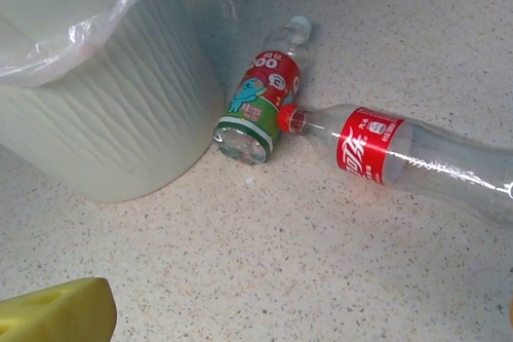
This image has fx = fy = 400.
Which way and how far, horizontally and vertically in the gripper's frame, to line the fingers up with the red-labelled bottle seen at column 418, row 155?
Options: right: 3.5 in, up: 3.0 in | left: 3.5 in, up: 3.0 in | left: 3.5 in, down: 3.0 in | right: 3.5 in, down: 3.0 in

right: 3.5 in, down: 3.0 in

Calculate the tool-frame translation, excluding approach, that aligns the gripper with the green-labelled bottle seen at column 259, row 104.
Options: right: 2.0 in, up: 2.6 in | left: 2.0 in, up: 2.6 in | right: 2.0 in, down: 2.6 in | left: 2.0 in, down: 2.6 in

left: 2.0 in, down: 2.6 in

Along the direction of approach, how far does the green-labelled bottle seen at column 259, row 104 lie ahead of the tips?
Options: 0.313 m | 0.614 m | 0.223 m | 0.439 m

0.313 m

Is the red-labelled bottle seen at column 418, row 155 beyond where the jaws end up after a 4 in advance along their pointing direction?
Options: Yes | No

Yes

